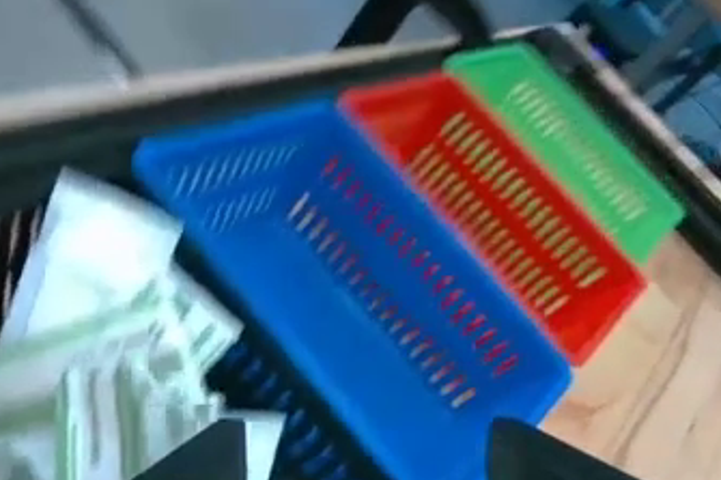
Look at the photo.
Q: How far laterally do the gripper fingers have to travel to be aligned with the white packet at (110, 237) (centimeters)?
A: left by 6.8
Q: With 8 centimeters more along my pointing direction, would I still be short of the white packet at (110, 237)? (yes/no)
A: Yes.
